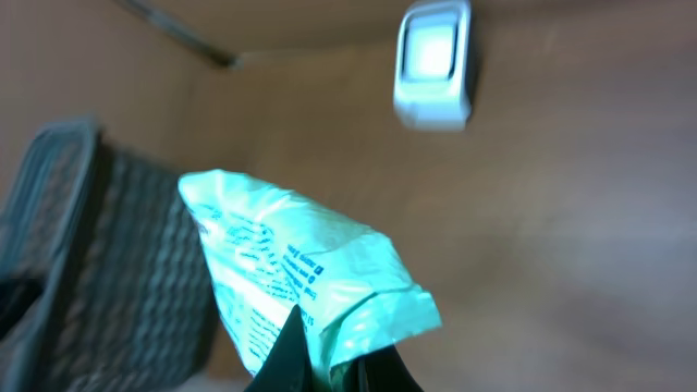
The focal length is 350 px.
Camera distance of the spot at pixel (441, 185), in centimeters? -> approximately 45.4 centimeters
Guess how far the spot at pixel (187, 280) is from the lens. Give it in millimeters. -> approximately 560 millimeters
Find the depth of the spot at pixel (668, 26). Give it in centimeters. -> approximately 35.6 centimeters
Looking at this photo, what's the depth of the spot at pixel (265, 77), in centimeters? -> approximately 73.9 centimeters
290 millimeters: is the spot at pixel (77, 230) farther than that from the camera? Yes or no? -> yes
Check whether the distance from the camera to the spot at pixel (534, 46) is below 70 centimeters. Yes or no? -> yes
